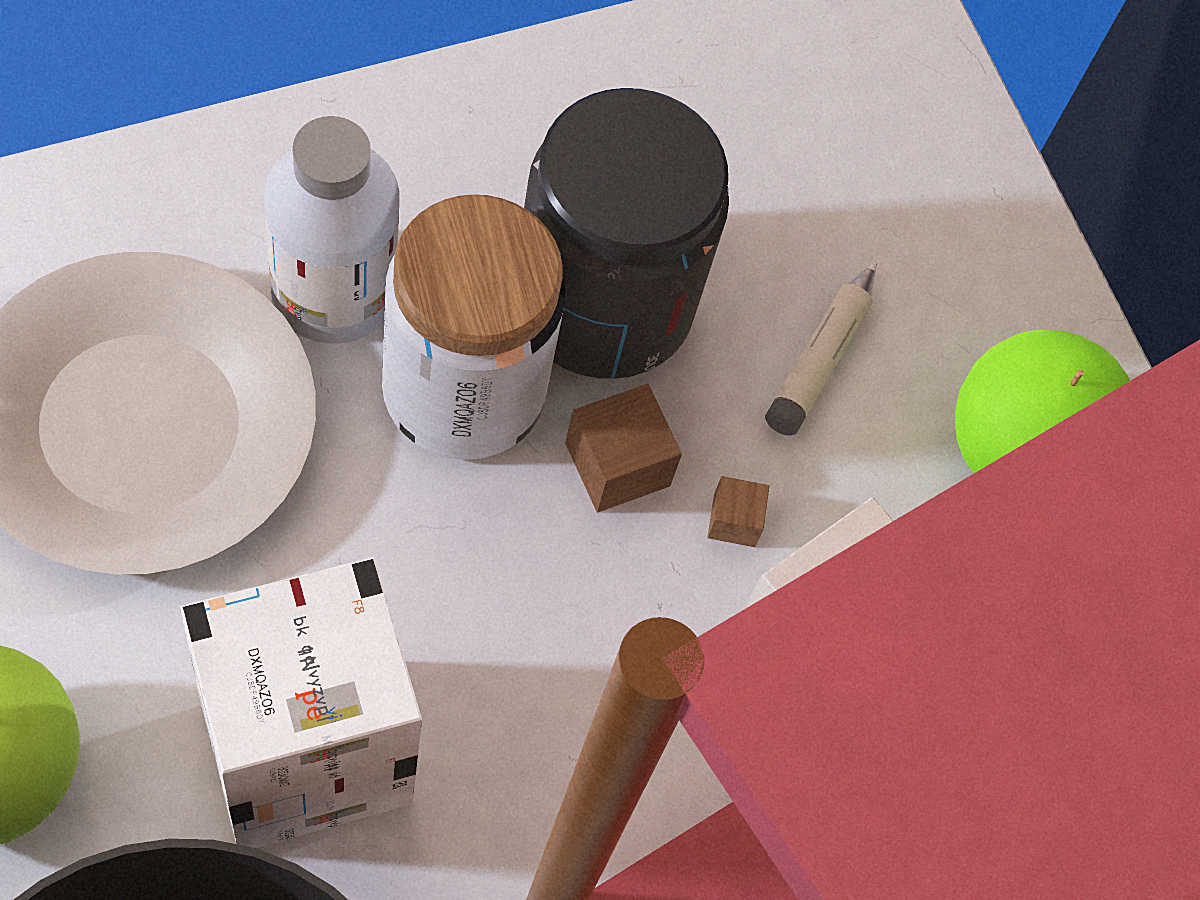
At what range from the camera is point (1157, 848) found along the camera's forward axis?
0.501 m

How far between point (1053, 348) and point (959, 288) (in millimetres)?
94

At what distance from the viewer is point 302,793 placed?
2.465ft

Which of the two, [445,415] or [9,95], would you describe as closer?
[445,415]

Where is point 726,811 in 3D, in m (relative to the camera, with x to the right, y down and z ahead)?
(0.049, 0.141, 0.813)

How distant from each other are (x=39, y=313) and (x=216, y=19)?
896 mm

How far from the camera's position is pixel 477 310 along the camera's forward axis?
78.5 cm

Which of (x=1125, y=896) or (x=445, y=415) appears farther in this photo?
(x=445, y=415)

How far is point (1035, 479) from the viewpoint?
53.8 cm

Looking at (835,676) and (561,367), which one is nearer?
(835,676)

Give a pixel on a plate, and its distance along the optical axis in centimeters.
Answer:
(147,412), 86.9 centimeters

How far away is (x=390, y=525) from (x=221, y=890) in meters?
0.174

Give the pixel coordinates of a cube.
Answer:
(738,511)

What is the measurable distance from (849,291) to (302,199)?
25.0cm

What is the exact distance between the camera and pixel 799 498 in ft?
2.920

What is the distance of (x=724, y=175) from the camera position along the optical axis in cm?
81.8

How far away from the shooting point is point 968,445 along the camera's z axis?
86.8cm

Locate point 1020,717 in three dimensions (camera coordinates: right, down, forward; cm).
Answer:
(10.3, 6.6, 51.1)

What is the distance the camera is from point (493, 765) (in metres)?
0.828
